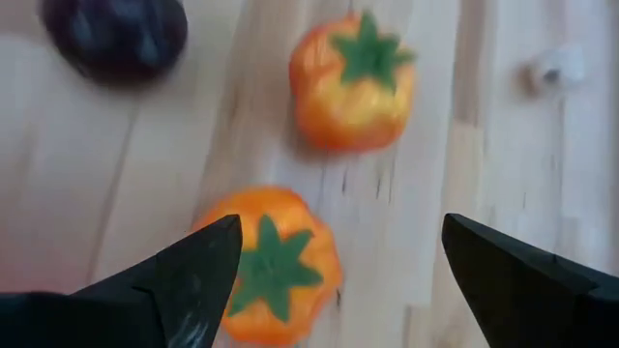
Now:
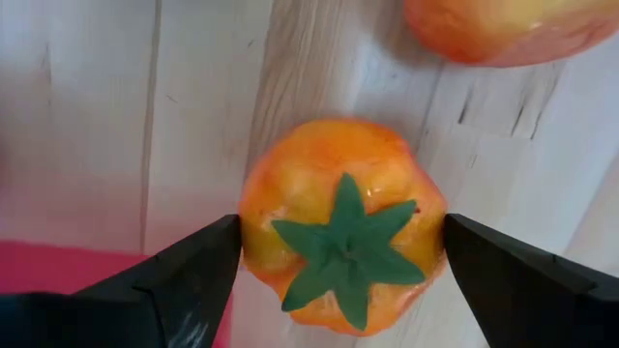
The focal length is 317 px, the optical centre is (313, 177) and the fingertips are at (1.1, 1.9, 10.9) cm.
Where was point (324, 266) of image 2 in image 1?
[255, 278]
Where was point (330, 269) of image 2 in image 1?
[259, 279]
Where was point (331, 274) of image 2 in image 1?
[260, 283]
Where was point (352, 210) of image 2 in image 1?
[272, 237]
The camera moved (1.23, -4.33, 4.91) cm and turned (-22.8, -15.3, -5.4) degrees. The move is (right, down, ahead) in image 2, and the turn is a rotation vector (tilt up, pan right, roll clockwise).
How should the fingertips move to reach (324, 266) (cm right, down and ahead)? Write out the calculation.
Same point in image 1: (255, 278)
Lens distortion: small
Without the rotation = (255, 278) rotated by (22.8, 15.3, 5.4) degrees = (339, 146)
Parallax in y = 146 - 266 = -120 px
Pixels from centre = 146 - 177 = -31 px
Depth = (focal length * move down - pixels from centre * move ahead) / parallax = (317 * (-4.33) - (-31) * 4.91) / (-120) = (-1372.61 - (-152.21)) / (-120) = -1220.4 / (-120) = 10.2 cm
Right of the camera = (x - centre x) * depth / focal length = (324 - 313) * 10.2 / 317 = 0.4 cm
Down from the camera = (y - centre y) * depth / focal length = (266 - 177) * 10.2 / 317 = 2.9 cm
Offset = (right, down, depth) - fingertips = (0.4, 2.9, 10.2) - (1.1, 1.9, 10.9) = (-0.7, 1.0, -0.7) cm
Between the fingers? yes
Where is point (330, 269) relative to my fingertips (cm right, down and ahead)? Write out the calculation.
Same point in image 1: (259, 279)
Lens distortion: small
Without the rotation = (259, 279) rotated by (22.8, 15.3, 5.4) degrees = (343, 147)
Parallax in y = 147 - 269 = -122 px
Pixels from centre = 147 - 177 = -30 px
Depth = (focal length * move down - pixels from centre * move ahead) / parallax = (317 * (-4.33) - (-30) * 4.91) / (-122) = (-1372.61 - (-147.3)) / (-122) = -1225.31 / (-122) = 10.0 cm
Right of the camera = (x - centre x) * depth / focal length = (330 - 313) * 10.0 / 317 = 0.5 cm
Down from the camera = (y - centre y) * depth / focal length = (269 - 177) * 10.0 / 317 = 2.9 cm
Offset = (right, down, depth) - fingertips = (0.5, 2.9, 10.0) - (1.1, 1.9, 10.9) = (-0.6, 1.0, -0.9) cm
Between the fingers? yes
